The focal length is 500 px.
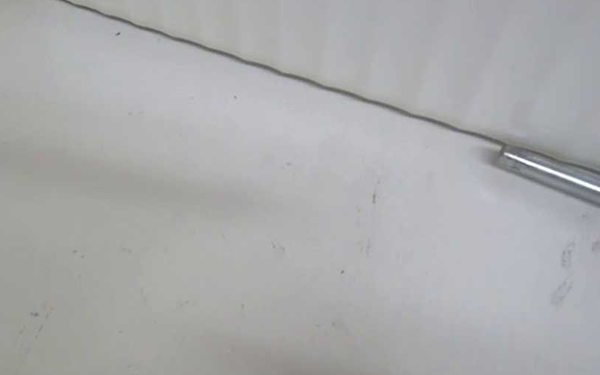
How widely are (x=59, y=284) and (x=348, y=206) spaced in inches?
4.46

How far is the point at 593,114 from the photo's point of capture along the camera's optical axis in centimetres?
19.5

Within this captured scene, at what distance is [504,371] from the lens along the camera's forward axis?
0.536 feet

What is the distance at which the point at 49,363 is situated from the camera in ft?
0.496

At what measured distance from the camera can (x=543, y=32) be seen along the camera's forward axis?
0.593ft

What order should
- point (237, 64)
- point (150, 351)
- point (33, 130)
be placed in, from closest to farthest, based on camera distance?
point (150, 351) → point (33, 130) → point (237, 64)

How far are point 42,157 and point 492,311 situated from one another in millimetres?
186

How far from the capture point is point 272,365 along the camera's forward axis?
0.158 meters

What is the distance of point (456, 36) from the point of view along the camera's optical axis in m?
0.194

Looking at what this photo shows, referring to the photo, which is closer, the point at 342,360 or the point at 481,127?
the point at 342,360

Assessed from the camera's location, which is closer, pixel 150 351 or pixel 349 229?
pixel 150 351

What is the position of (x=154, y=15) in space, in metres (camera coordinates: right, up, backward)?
(-0.071, 0.075, -0.246)

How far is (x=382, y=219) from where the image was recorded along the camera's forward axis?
0.199 meters

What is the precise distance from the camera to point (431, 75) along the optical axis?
8.25 inches

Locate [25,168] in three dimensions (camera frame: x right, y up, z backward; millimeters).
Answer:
(-116, 7, -202)

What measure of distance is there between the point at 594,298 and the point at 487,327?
4.1cm

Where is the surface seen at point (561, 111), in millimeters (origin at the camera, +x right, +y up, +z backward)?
(93, 24, -198)

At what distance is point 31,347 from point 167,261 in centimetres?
5.4

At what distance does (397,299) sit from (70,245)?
0.402ft

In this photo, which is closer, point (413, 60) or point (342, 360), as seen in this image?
point (342, 360)

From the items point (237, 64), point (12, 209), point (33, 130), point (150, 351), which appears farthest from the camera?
point (237, 64)

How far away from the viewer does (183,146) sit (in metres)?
0.215

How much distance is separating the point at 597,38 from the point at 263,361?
14.2 centimetres
